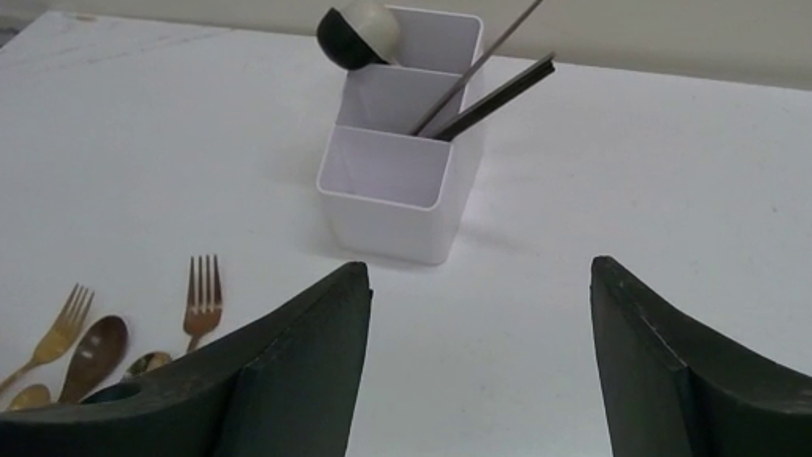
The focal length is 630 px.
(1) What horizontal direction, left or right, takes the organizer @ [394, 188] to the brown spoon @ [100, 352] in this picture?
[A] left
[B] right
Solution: [A]
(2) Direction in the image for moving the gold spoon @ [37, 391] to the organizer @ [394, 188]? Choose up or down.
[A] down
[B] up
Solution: [B]
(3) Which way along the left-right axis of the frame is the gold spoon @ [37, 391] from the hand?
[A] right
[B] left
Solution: [B]
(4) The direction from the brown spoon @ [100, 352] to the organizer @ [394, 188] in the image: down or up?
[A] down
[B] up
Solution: [B]
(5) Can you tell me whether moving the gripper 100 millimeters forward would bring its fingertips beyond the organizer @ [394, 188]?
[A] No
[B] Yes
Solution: [A]
